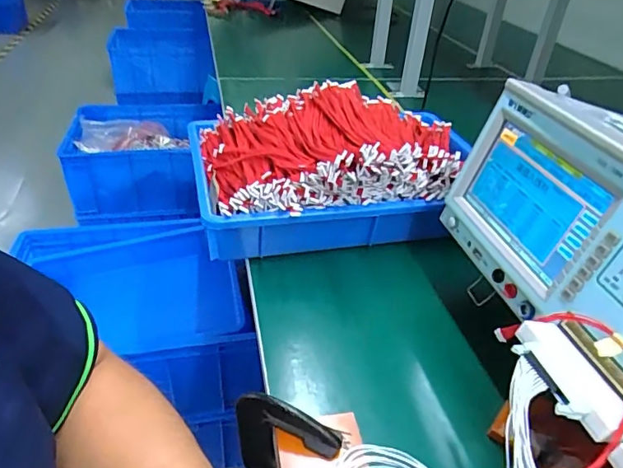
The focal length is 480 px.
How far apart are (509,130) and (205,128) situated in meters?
0.46

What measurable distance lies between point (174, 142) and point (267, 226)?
1.15 meters

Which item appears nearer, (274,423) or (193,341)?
(274,423)

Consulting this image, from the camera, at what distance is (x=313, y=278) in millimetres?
637

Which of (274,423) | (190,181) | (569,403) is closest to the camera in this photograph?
(569,403)

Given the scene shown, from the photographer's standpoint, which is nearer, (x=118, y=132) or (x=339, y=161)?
(x=339, y=161)

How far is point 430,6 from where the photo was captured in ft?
4.93

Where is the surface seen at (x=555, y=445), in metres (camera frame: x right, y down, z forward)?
(0.211, 0.183, 0.419)

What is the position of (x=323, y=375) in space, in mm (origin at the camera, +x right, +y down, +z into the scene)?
(16, 182, 623)

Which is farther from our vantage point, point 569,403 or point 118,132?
point 118,132

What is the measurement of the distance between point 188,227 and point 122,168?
529mm

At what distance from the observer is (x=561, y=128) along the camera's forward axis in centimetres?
40.5

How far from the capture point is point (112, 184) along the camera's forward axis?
4.915 ft

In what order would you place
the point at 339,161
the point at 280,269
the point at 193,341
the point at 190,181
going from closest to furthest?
the point at 339,161 → the point at 280,269 → the point at 193,341 → the point at 190,181

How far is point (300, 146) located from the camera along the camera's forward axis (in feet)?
2.20

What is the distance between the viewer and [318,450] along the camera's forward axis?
40.4cm

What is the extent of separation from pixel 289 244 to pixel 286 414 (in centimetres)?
25.3

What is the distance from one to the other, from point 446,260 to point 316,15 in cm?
155.5

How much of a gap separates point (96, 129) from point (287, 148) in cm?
114.3

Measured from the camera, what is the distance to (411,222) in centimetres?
63.4

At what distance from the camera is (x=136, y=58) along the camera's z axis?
99.90 inches

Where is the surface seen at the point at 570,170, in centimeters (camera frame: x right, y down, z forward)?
(21.8, -5.3, 40.8)

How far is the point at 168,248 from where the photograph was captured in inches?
43.79
